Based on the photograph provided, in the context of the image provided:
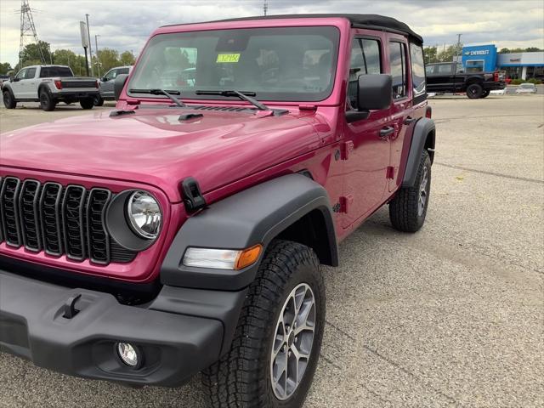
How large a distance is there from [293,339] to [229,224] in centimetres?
72

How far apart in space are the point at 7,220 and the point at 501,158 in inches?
349

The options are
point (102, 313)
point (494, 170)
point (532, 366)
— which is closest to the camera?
point (102, 313)

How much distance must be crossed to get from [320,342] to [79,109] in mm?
20650

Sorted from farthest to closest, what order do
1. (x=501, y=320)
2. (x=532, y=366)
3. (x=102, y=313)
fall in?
(x=501, y=320) > (x=532, y=366) > (x=102, y=313)

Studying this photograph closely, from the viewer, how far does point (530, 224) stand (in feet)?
17.2

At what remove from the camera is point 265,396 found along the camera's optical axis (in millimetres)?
1960

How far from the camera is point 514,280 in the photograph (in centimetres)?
386

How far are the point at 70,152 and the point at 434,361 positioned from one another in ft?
7.10

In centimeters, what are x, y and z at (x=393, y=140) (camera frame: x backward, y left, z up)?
(-392, -96, 50)

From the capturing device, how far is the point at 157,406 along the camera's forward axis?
92.9 inches

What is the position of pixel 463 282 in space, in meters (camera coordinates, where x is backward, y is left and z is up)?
(-3.79, -1.47, -0.60)

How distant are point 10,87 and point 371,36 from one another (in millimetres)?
21411

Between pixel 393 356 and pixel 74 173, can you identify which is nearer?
pixel 74 173

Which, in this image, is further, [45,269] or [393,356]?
[393,356]

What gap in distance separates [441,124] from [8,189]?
14446 mm

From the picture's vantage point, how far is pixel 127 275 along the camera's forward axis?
1.83m

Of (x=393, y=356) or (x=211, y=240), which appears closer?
(x=211, y=240)

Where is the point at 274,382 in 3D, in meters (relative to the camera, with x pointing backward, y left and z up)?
(-2.09, -0.01, -0.75)

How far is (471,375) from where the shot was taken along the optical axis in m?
2.61

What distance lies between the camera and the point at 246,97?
3016mm

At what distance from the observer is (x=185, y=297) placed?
1.74 m

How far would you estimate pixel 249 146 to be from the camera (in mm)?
2197
